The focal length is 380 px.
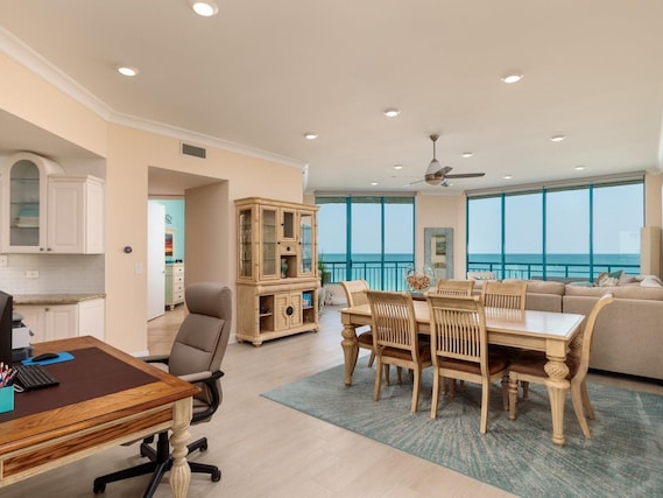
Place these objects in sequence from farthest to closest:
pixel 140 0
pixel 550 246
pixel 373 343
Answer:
pixel 550 246
pixel 373 343
pixel 140 0

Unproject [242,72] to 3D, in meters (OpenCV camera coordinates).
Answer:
(-0.72, -1.44, 3.16)

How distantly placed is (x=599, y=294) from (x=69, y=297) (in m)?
5.28

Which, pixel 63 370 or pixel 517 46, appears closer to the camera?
pixel 63 370

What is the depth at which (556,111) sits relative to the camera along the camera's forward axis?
3968 mm

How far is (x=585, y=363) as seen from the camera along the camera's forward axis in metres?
2.57

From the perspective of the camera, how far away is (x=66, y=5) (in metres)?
2.33

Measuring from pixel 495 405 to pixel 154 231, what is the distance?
668 cm

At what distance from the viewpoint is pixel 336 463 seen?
7.75ft

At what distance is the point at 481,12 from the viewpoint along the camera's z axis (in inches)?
92.1

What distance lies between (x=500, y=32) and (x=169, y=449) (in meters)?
3.40

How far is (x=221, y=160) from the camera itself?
17.1ft

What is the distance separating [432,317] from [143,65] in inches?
117

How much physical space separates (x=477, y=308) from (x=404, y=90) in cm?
207

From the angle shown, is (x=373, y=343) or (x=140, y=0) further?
(x=373, y=343)

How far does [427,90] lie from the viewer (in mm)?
3484

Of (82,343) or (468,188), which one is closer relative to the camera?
(82,343)

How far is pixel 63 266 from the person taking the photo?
412 cm

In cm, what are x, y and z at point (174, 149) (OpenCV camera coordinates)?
(-190, -120, 468)

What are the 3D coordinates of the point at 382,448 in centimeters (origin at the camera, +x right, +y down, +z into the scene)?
(34, 130, 251)

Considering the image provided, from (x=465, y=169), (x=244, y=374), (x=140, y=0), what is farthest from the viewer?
(x=465, y=169)

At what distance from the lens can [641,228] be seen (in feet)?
21.6

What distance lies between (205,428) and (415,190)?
7357mm
